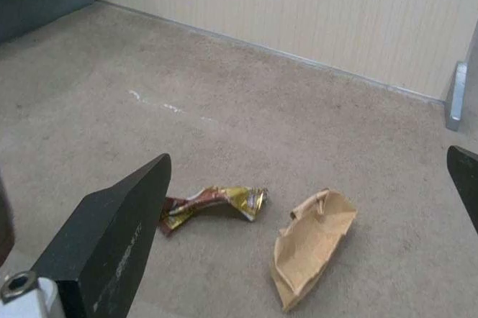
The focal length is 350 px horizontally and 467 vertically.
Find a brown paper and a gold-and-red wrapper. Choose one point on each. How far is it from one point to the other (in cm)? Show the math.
Brown paper: at (305, 245), depth ~ 57.2 cm
Gold-and-red wrapper: at (245, 198), depth ~ 61.9 cm
Offset across the image ~ 11.6 cm
Depth offset = 61.9 - 57.2 = 4.7 cm
Distance = sqrt(offset across the image**2 + depth offset**2) = sqrt(11.6**2 + 4.7**2) = 12.5 cm
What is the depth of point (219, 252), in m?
0.578
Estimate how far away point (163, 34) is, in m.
1.166
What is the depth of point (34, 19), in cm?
103.8
